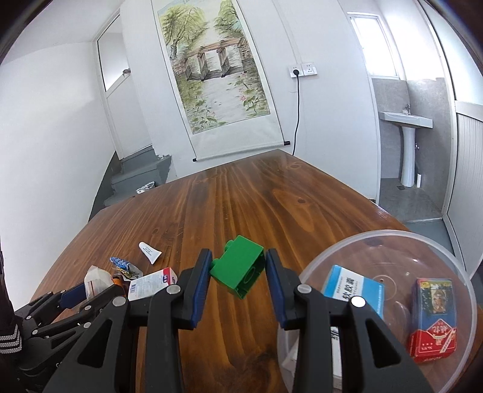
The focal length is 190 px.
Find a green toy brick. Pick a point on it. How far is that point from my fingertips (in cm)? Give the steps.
Where the fingertips would meet: at (239, 258), depth ≈ 12.9 cm
Green toy brick: at (240, 265), depth ≈ 10.4 cm
Ahead = object depth − fingertip depth = 10.4 − 12.9 = -2.5 cm
Right of the fingertips ≈ 0.1 cm
Down from the fingertips ≈ -0.3 cm
Straight-line distance = √(ahead² + right² + down²) = √((-2.5)² + 0.1² + (-0.3)²) = 2.5 cm
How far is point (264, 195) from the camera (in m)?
0.431
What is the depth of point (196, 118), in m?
1.302
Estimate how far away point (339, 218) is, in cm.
28.3
